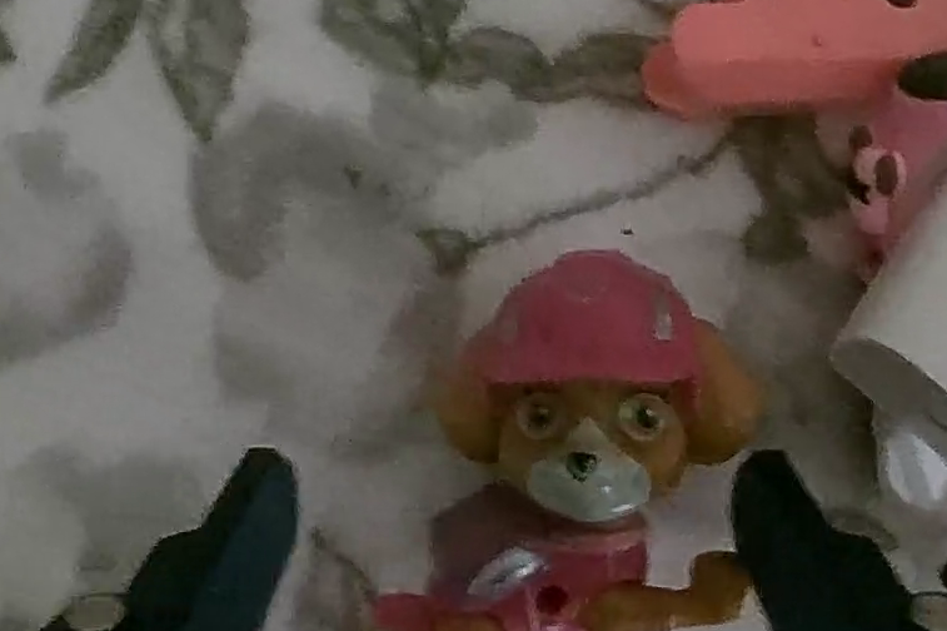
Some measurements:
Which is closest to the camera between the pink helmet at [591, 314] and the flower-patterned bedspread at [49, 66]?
The pink helmet
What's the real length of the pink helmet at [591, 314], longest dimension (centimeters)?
2.8 cm
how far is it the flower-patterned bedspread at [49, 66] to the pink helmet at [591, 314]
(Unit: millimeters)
115 mm
